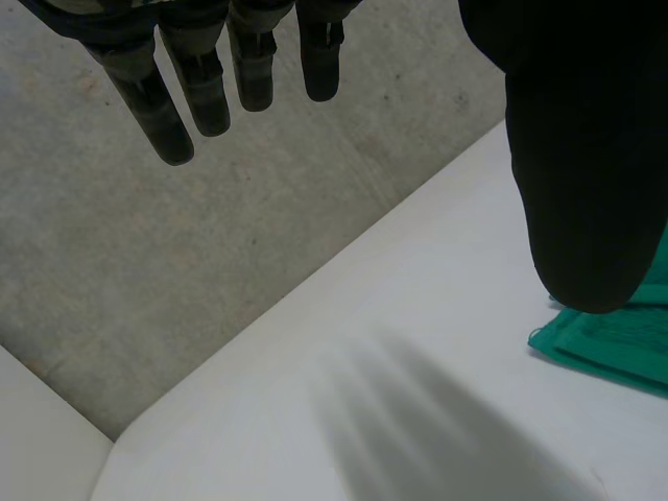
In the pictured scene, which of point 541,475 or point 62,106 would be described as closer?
point 541,475

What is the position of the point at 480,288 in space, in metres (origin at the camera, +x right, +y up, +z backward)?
(0.123, -0.029, -0.344)

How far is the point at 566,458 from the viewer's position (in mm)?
193

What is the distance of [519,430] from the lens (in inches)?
8.66

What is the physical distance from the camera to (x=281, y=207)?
25.18 inches

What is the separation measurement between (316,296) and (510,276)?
0.958ft

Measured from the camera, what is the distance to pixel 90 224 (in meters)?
0.572

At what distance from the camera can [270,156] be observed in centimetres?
62.3

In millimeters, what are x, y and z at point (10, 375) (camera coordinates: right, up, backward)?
(-424, -159, -532)

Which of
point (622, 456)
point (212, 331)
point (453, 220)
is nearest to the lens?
point (622, 456)

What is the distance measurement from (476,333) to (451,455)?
9.8cm

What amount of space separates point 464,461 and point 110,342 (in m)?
0.554

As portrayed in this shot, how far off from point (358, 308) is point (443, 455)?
0.228 meters

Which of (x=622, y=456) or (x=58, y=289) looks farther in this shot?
(x=58, y=289)

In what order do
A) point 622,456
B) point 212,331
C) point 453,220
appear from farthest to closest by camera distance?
point 212,331, point 453,220, point 622,456

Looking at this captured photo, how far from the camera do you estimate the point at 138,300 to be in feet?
1.983

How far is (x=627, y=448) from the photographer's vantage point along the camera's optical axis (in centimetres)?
18.1

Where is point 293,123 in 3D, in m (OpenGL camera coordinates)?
(-0.063, 0.199, -0.625)

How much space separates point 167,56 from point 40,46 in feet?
0.505

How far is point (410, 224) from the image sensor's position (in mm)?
571

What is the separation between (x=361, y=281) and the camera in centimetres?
51.2

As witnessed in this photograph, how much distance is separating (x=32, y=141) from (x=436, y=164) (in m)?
0.596
